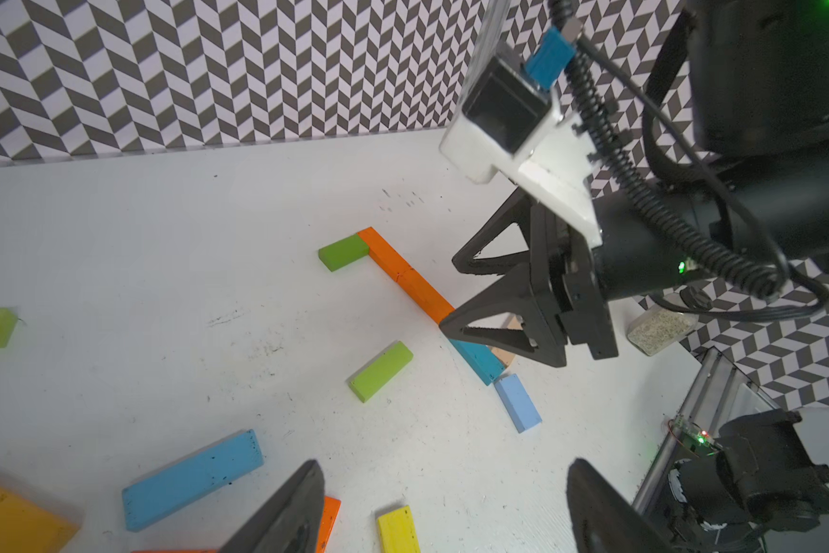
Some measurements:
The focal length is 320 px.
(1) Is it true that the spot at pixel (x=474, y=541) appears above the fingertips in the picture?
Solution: No.
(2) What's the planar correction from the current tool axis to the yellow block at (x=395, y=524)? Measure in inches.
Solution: It's 1.2 inches left and 8.0 inches down in the gripper's frame.
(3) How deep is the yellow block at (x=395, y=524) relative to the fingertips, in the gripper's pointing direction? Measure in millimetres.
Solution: 95 millimetres or so.
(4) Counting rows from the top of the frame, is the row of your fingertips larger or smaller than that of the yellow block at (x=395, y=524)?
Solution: The row number is smaller for the fingertips.
